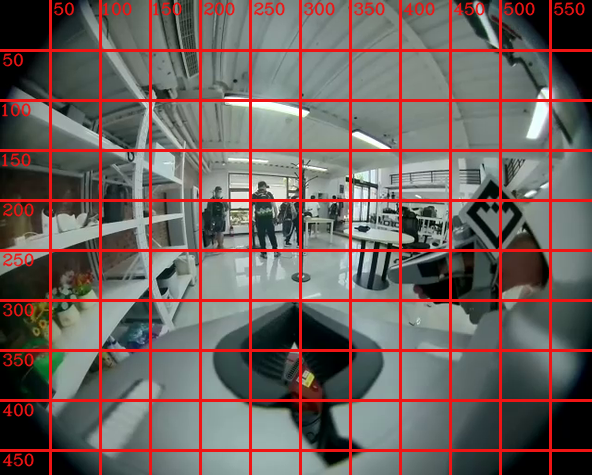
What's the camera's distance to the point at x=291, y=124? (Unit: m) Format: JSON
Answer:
{"estimate_m": 2.50}
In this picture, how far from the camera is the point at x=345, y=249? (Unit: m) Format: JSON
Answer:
{"estimate_m": 3.59}
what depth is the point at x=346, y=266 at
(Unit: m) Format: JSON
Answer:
{"estimate_m": 2.52}
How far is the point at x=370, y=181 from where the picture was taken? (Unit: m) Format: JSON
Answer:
{"estimate_m": 5.19}
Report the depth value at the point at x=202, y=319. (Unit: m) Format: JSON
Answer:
{"estimate_m": 1.13}
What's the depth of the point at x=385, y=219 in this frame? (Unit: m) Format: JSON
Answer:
{"estimate_m": 3.89}
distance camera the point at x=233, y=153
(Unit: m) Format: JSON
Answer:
{"estimate_m": 3.89}
